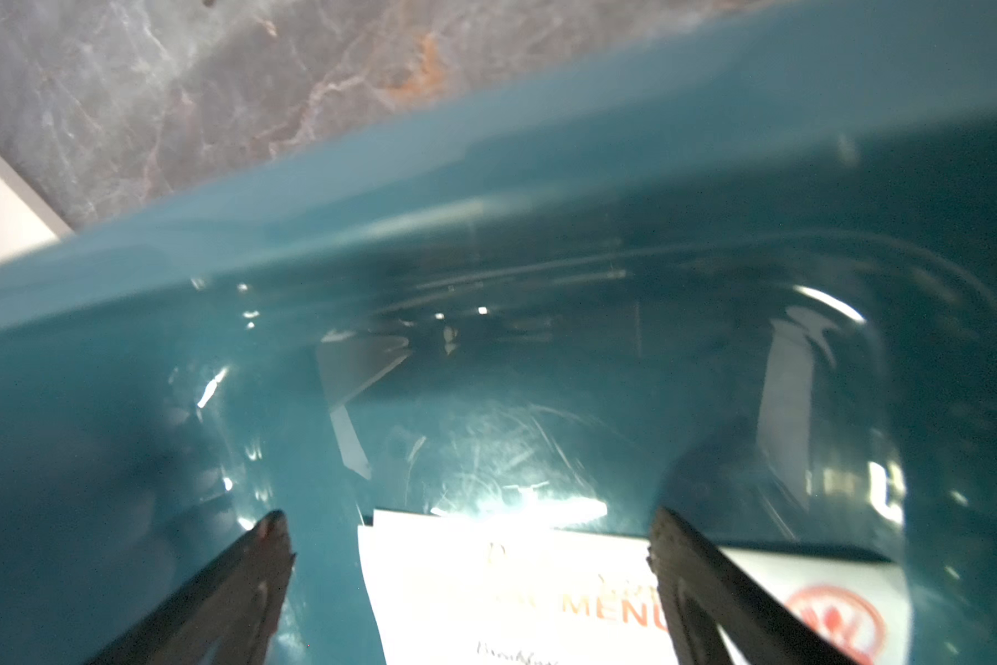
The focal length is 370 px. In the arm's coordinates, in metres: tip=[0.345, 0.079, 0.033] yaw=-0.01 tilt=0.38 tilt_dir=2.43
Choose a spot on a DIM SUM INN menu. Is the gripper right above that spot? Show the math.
DIM SUM INN menu: at (482, 594)
Going straight down, the gripper lands at: (489, 487)
Gap right in the picture ≈ -0.002 m
Gap up in the picture ≈ -0.038 m
Picture right, in the arm's axes = (cos(yaw), sin(yaw)) = (cos(-0.01), sin(-0.01)) = (1.000, -0.010)
Picture up, in the arm's axes = (-sin(yaw), cos(yaw)) = (0.010, 1.000)
Move = gap right · picture right + gap up · picture up = -0.002 · (1.000, -0.010) + (-0.038) · (0.010, 1.000) = (-0.002, -0.038) m
New position = tip + move = (0.345, 0.079) + (-0.002, -0.038) = (0.343, 0.041) m
Distance to move = √((-0.002)² + (-0.038)²) = 0.038 m
Lined up (within 0.02 m)? 0.038 ≥ 0.02, so no
